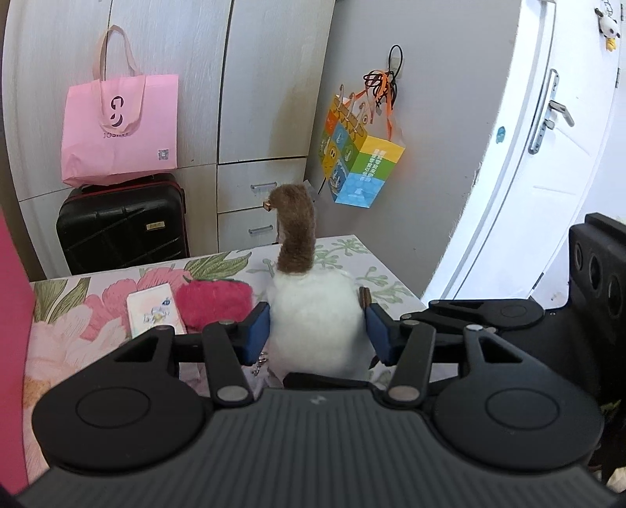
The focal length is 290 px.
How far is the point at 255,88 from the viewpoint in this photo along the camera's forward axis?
2.636 ft

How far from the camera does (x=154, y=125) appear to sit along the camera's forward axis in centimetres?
59.2

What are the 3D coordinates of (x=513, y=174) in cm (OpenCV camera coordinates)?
(45.0, -15.3, 54.4)

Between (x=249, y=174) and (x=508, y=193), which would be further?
(x=249, y=174)

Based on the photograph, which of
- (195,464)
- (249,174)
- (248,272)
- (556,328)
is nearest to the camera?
(195,464)

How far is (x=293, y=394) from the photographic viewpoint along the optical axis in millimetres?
60

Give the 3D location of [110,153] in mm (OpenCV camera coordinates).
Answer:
(-492, -210, 551)

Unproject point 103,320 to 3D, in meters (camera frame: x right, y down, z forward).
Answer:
(-0.183, 0.069, 0.196)

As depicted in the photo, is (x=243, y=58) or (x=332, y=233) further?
(x=332, y=233)

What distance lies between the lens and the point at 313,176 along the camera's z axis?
1.070m

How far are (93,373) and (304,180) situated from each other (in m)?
1.093

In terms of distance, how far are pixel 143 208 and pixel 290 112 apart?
0.577 m

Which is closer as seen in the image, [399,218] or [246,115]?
[399,218]

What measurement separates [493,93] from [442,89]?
12.8cm

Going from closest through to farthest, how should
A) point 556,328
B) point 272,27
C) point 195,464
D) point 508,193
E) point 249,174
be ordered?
point 195,464 < point 556,328 < point 508,193 < point 272,27 < point 249,174

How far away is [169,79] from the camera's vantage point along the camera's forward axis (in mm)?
584

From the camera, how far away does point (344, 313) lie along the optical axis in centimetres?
13.9

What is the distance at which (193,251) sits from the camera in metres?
1.022

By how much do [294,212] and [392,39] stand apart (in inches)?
28.76

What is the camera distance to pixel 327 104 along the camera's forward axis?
36.26 inches

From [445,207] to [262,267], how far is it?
44.8 cm

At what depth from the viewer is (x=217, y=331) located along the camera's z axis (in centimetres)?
9.5

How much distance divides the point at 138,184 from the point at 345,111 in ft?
1.863
